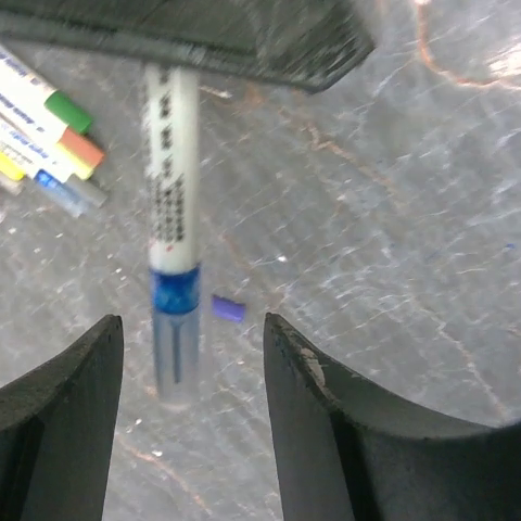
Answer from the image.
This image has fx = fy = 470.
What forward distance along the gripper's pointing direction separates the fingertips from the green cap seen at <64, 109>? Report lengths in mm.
The remaining forward travel before the fingers are even with the green cap seen at <64, 109> is 188 mm.
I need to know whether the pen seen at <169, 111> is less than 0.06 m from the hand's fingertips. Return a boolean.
False
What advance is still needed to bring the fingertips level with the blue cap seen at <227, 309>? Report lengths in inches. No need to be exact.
In the pointing direction, the distance still to close between the jaws and the blue cap seen at <227, 309> is 4 in.
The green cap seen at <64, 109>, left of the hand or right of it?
The side of the gripper that the green cap seen at <64, 109> is on is the left.
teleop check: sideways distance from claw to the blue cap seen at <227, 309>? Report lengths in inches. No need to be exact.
The lateral move that lines the hand up with the blue cap seen at <227, 309> is 1 in right.
